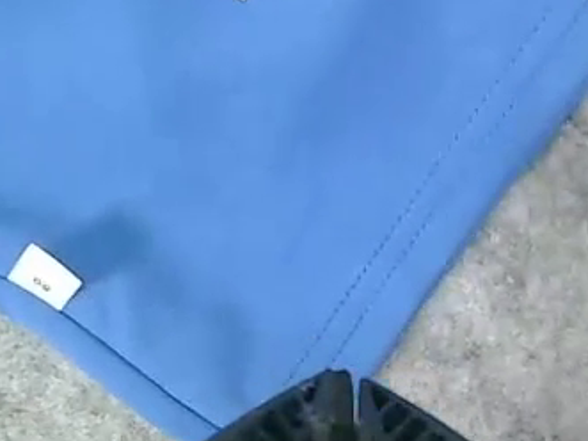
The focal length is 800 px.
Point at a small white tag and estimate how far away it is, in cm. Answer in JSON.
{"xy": [36, 272], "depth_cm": 19.0}
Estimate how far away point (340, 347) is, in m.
0.21
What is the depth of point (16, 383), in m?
0.21
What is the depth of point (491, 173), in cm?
20.0
